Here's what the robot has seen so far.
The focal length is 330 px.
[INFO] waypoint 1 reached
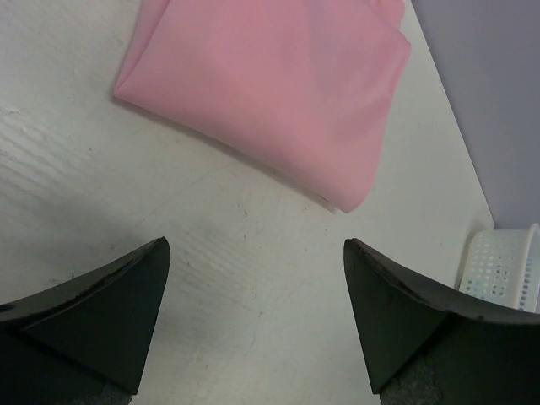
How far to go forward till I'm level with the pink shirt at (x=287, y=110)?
95 mm.
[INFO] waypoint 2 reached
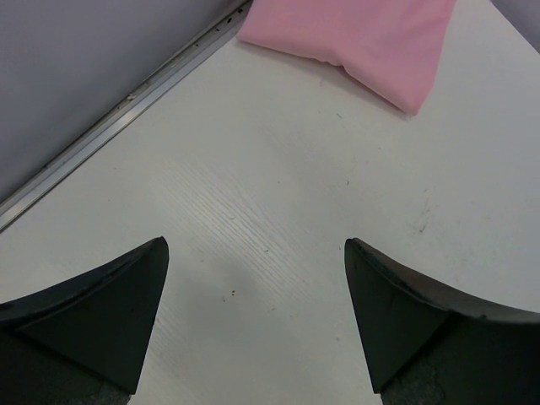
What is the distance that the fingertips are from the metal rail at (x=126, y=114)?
247 mm.
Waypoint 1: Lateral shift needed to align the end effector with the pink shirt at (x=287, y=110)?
Right by 15 mm.
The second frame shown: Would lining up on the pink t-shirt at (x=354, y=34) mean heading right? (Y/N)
Y.
